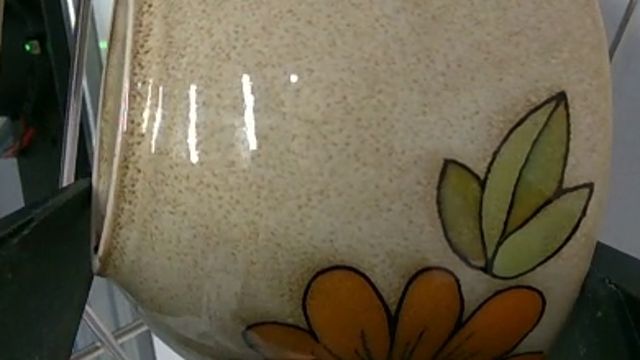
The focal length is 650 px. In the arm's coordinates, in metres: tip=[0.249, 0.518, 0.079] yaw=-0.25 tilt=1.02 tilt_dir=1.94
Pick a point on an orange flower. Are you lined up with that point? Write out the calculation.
Orange flower: pixel (425, 324)
Spot straight below the gripper: (429, 163)
Offset right in the image: about 0.057 m
Offset up in the image: about -0.003 m
Image right, in the arm's axes = (cos(yaw), sin(yaw)) = (cos(-0.25), sin(-0.25)) = (0.969, -0.247)
Image up, in the arm's axes = (-sin(yaw), cos(yaw)) = (0.247, 0.969)
Move = offset right * image right + offset up * image up = 0.057 * (0.969, -0.247) + (-0.003) * (0.247, 0.969) = (0.054, -0.017) m
Target = tip + move = (0.249, 0.518) + (0.054, -0.017) = (0.303, 0.501) m
Length of the move = sqrt(0.054^2 + (-0.017)^2) = 0.057 m
Lined up (within 0.02 m)? 0.057 >= 0.02, so no
